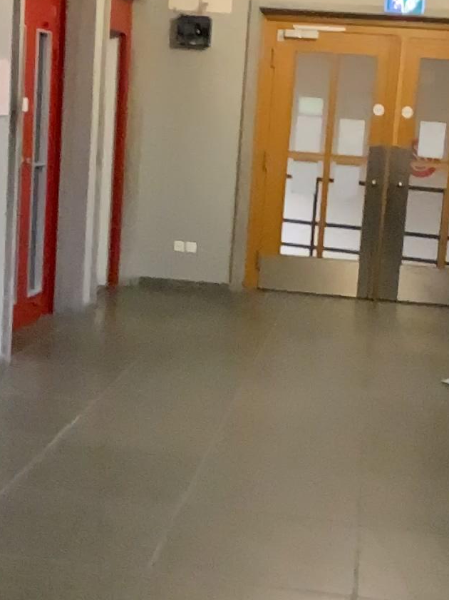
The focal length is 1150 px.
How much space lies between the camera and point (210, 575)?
3747 mm

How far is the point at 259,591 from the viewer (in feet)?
12.0

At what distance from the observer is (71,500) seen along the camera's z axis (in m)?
4.34

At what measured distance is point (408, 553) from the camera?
13.3 ft

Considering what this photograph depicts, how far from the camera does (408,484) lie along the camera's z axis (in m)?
4.79
